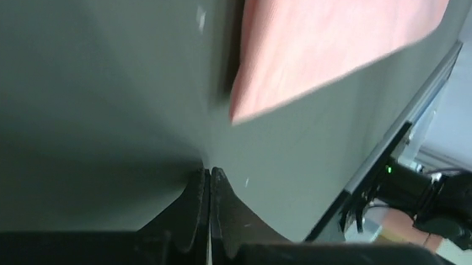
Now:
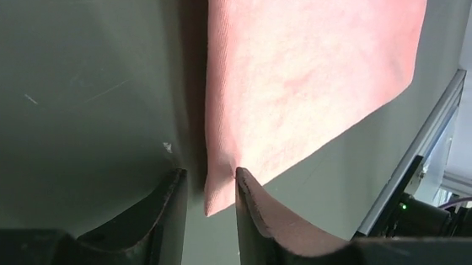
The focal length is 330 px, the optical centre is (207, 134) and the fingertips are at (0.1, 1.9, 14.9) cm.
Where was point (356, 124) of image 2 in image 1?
[383, 59]
